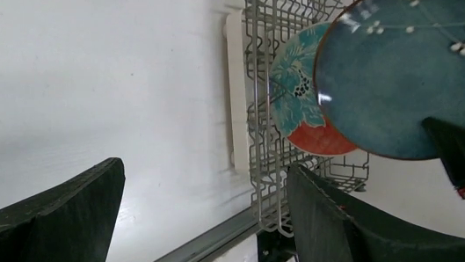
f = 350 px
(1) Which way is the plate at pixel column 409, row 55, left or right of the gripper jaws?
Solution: Right.
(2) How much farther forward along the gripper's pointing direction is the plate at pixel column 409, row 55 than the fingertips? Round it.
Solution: 23 centimeters.
